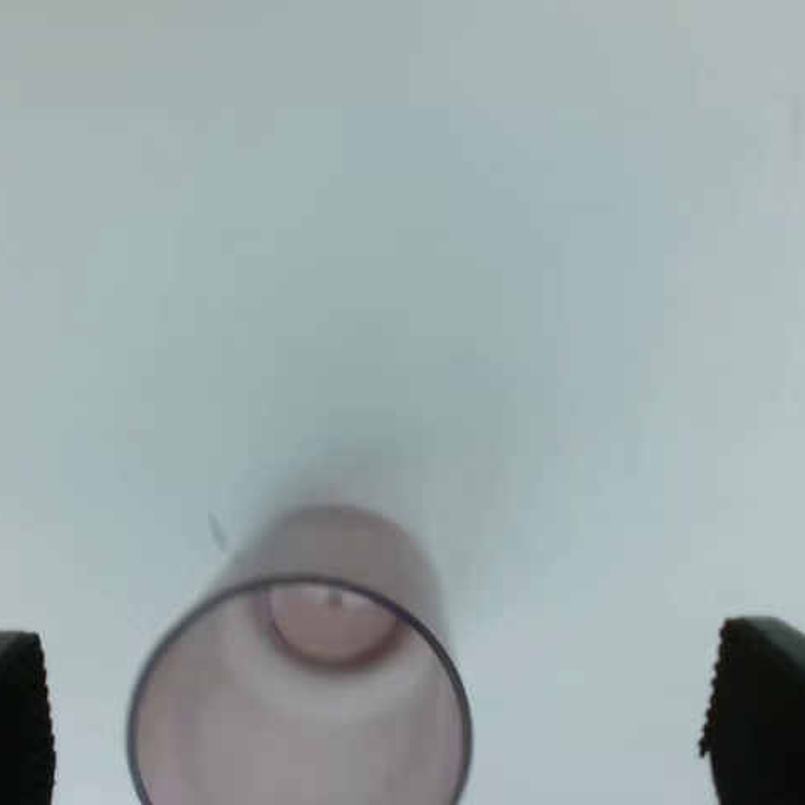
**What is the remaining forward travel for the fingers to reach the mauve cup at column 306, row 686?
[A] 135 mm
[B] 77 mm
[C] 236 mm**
A

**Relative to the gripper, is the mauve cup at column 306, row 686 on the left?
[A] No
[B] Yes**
B

